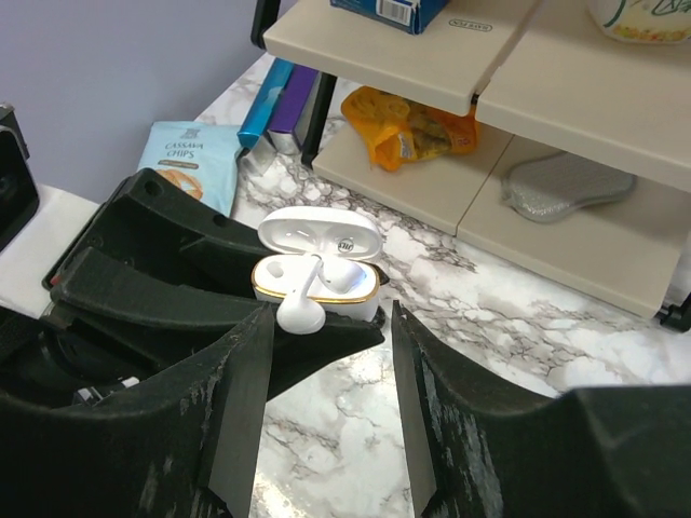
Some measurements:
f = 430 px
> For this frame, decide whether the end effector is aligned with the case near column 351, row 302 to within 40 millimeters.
Yes.
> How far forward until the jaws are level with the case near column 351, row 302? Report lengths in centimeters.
Roughly 1.6 centimeters.
